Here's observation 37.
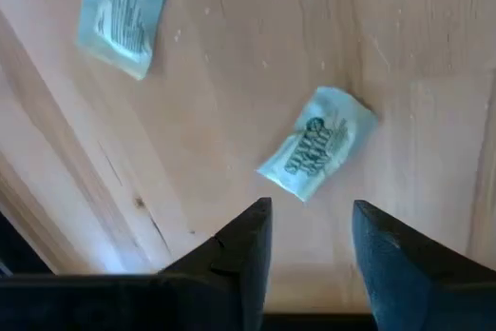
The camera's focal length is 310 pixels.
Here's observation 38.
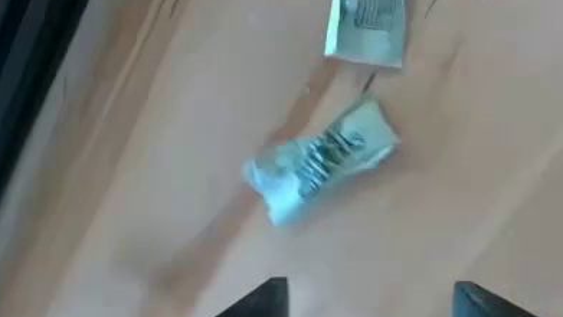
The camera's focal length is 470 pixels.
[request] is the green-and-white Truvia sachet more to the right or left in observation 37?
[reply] left
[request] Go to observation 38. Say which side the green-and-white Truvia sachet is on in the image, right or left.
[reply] right
